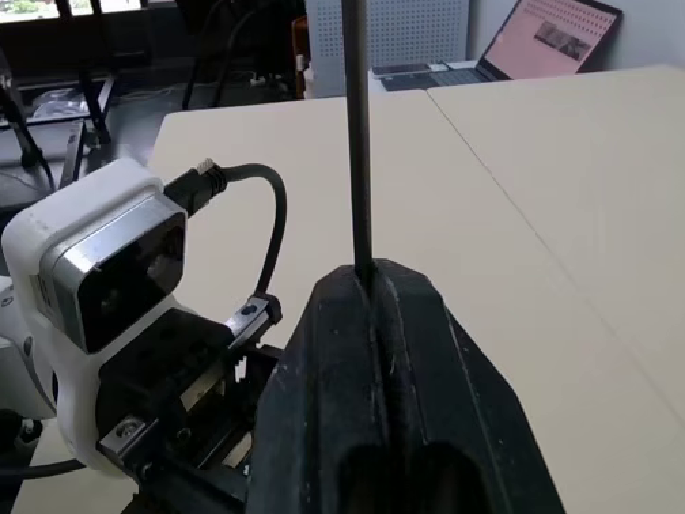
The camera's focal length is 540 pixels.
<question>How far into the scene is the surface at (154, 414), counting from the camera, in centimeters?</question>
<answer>16.7 cm.</answer>
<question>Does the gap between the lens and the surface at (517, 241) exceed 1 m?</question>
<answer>No.</answer>
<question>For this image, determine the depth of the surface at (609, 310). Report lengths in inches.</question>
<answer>16.1 in.</answer>
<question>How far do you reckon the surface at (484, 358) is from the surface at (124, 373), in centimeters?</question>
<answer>14.0 cm.</answer>
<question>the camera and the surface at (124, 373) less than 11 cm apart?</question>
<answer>No.</answer>
